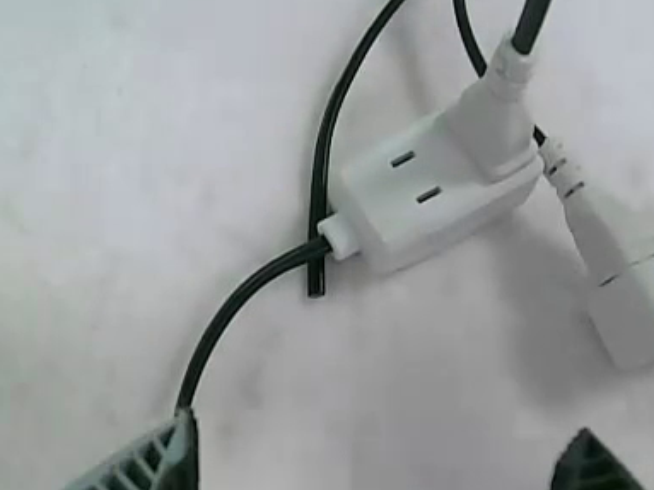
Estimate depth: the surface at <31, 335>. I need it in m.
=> I'd say 0.197 metres.
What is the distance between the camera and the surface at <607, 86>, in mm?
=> Roughly 230 millimetres from the viewpoint.
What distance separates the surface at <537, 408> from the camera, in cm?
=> Around 19.5 centimetres.
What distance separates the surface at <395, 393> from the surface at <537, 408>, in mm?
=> Around 34 millimetres, point to point.
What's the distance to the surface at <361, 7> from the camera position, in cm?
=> I'd estimate 23.8 centimetres.
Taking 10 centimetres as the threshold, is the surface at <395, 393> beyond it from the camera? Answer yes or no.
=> Yes
